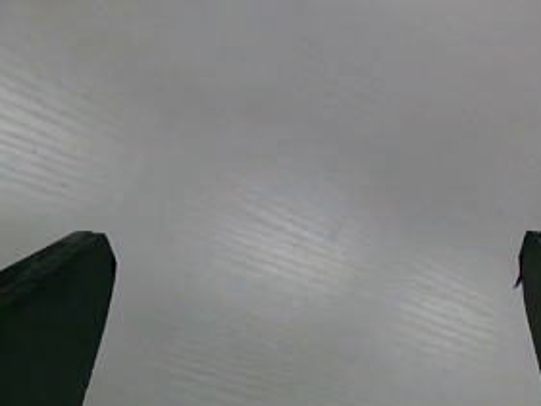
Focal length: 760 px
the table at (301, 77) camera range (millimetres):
320
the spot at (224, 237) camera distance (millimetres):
309
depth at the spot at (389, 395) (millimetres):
332
